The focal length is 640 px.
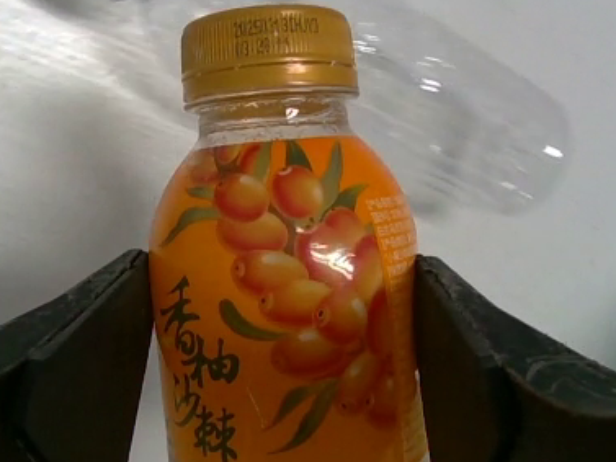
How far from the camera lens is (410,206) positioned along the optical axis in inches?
12.16

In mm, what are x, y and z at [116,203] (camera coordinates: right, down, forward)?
(-69, -10, 233)

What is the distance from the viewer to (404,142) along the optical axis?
30.1 centimetres

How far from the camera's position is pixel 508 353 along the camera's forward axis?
88 mm

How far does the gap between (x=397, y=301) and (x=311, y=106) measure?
0.045m

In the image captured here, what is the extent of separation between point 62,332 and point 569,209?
1.109 ft

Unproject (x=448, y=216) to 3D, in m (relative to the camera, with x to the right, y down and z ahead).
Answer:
(0.071, -0.008, 0.323)

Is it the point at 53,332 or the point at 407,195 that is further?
the point at 407,195

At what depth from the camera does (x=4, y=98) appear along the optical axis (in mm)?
208

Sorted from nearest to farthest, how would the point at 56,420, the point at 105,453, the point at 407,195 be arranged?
the point at 56,420, the point at 105,453, the point at 407,195

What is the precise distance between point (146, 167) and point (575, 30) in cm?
25.9

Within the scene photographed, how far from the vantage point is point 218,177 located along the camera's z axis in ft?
0.434

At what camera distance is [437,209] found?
1.043 ft

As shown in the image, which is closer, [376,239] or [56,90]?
[376,239]

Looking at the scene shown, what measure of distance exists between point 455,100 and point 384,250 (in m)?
0.201

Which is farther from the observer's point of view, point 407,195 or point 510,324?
point 407,195

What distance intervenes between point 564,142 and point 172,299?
29.7 centimetres

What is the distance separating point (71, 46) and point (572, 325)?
0.322m

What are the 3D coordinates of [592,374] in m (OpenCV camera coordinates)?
(0.035, 0.018, 0.080)

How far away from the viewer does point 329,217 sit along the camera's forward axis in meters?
0.129

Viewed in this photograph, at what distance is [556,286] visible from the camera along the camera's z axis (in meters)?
0.377

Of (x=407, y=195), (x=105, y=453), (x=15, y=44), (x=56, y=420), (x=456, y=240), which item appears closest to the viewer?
(x=56, y=420)

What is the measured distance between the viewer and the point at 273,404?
127 mm
